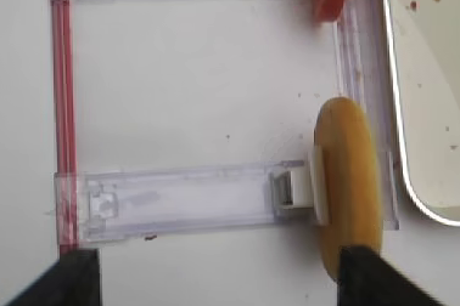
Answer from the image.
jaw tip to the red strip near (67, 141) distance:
23.1 centimetres
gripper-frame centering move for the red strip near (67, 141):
left: 8.2 centimetres, down: 4.5 centimetres
